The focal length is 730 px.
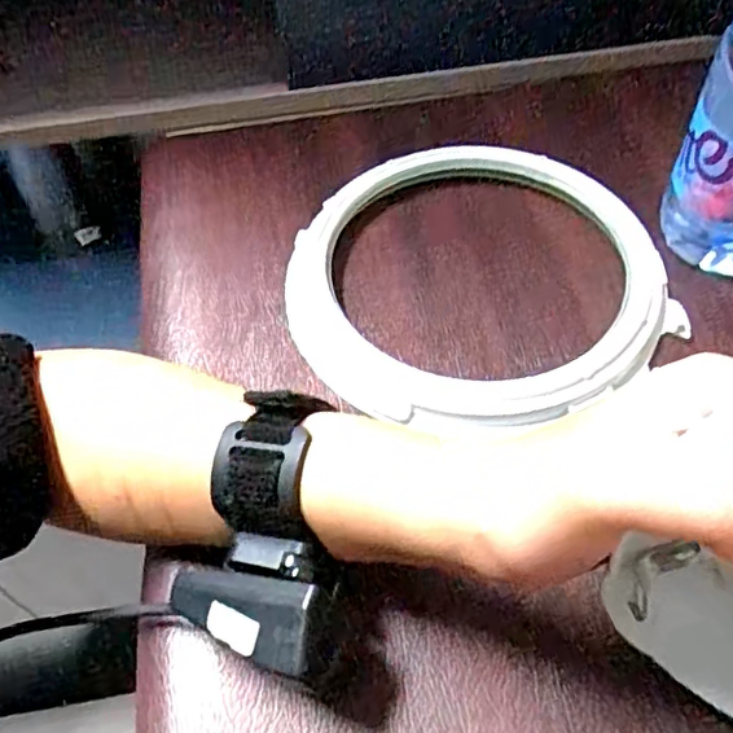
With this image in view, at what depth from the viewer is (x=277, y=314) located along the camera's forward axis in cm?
40.2

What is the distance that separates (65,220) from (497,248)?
1.189 ft

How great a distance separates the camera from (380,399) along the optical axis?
357 millimetres

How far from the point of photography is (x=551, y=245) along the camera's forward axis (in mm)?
420

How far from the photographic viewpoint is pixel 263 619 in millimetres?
246

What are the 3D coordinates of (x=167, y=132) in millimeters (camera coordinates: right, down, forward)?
(-138, -162, 505)

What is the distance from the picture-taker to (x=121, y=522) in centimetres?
29.0

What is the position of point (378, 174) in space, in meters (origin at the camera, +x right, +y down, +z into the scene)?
(0.007, -0.117, 0.443)

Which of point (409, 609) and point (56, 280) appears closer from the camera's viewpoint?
point (409, 609)

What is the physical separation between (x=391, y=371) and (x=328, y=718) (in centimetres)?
15.7

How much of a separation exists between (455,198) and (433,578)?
9.57 inches

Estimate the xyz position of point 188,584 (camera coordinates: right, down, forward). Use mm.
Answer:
(-66, 81, 271)

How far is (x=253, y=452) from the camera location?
25.7 centimetres

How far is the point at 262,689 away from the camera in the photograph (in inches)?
11.32

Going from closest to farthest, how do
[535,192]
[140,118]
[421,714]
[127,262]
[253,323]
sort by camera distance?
[421,714]
[253,323]
[535,192]
[140,118]
[127,262]

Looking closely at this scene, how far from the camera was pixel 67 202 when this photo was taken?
1.887ft

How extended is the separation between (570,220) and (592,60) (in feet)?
0.578

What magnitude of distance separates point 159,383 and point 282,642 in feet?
0.403

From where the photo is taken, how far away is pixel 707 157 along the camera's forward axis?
1.179ft

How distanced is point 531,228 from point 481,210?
3.3 cm

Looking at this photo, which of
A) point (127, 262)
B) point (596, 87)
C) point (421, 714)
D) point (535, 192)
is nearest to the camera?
point (421, 714)

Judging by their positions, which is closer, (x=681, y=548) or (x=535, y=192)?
(x=681, y=548)

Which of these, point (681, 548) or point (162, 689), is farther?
point (162, 689)
